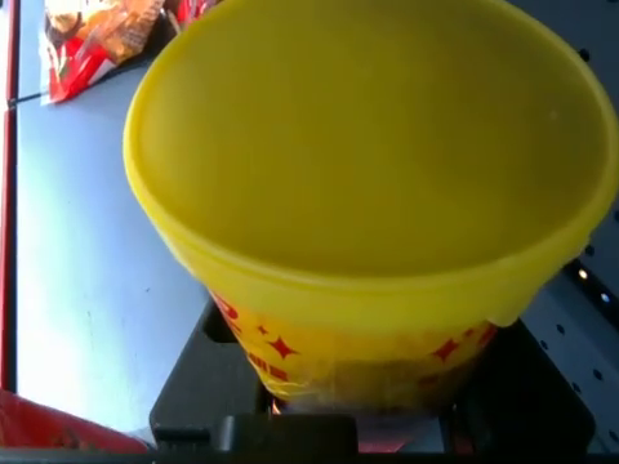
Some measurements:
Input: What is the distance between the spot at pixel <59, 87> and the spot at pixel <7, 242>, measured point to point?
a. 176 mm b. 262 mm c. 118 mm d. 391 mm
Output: a
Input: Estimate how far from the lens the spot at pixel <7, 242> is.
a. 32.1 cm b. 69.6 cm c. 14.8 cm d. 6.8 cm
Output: a
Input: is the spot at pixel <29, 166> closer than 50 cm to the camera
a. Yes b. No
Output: a
